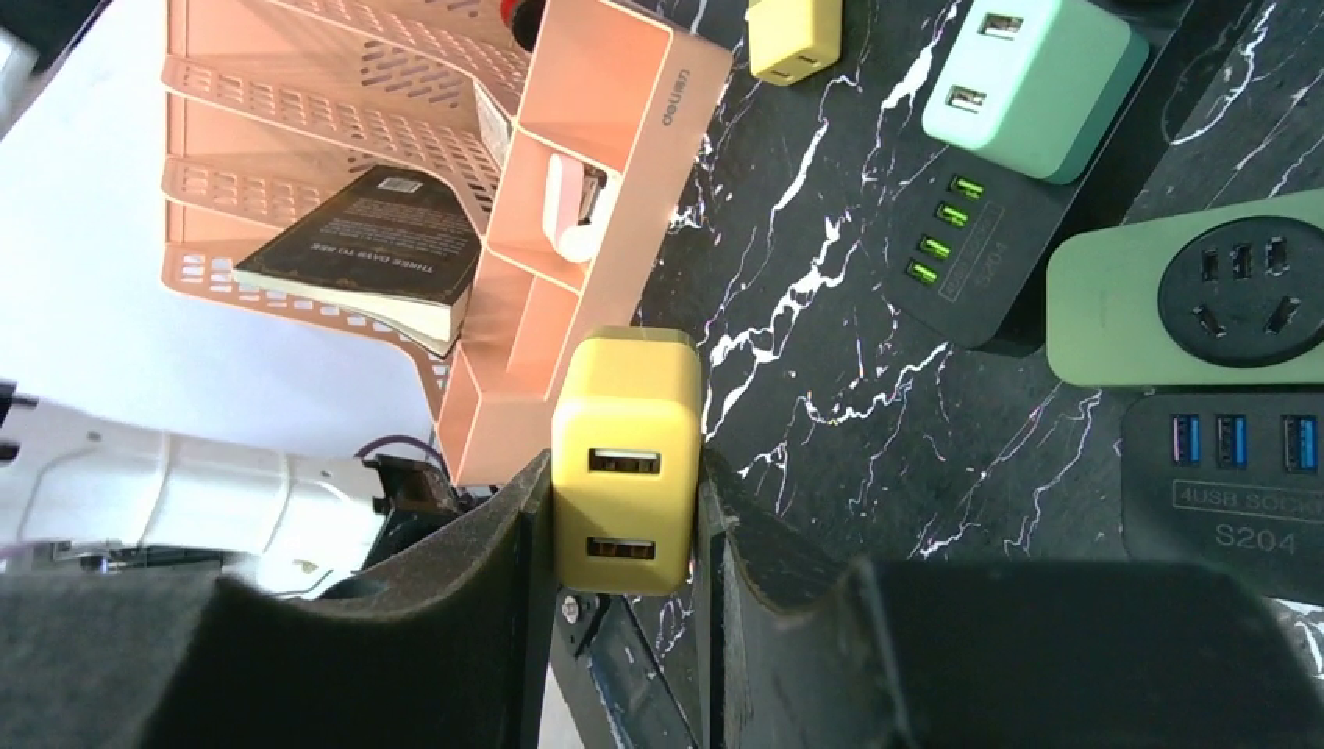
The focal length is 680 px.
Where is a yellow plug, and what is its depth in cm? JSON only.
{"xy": [625, 459], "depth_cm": 12.1}
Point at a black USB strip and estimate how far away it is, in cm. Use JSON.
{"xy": [1234, 486], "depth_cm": 16.4}
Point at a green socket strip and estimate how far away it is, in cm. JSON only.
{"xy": [1202, 305], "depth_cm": 16.9}
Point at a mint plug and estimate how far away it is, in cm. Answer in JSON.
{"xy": [1031, 80], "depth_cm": 16.6}
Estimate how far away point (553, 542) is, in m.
0.128
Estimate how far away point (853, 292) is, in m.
0.302
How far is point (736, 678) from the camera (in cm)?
8.3
